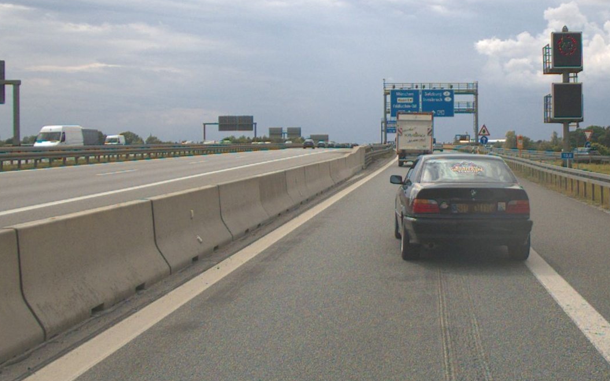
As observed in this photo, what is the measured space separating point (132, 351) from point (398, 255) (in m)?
6.02

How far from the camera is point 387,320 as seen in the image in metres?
8.02

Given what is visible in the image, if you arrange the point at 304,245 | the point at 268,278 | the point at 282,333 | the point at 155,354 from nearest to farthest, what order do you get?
the point at 155,354
the point at 282,333
the point at 268,278
the point at 304,245

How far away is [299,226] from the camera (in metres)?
17.0

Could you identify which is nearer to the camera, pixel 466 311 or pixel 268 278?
pixel 466 311

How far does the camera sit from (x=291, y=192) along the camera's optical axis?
2156 centimetres

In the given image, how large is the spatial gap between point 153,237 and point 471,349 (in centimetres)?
476

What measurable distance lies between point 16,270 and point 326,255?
19.8 ft

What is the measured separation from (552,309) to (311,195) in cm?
1576

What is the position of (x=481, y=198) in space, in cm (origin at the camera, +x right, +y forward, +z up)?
(207, 1084, -9)

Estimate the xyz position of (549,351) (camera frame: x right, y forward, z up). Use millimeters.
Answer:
(1782, 6733, -1127)

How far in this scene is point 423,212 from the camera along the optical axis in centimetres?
1092

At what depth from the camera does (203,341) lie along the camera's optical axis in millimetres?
7410

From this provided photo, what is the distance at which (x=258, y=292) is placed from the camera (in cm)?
965

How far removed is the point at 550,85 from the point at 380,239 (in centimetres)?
2971

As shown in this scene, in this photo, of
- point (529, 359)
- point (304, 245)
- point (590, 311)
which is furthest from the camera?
point (304, 245)

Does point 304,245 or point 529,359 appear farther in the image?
point 304,245

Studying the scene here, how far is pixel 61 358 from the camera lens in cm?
681

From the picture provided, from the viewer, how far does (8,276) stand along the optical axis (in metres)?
7.08

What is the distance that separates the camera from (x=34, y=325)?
718cm

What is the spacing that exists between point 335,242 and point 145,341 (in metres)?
7.26

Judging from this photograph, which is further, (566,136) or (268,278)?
(566,136)

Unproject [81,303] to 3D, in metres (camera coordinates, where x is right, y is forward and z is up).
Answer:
(-1.85, 8.13, -0.89)
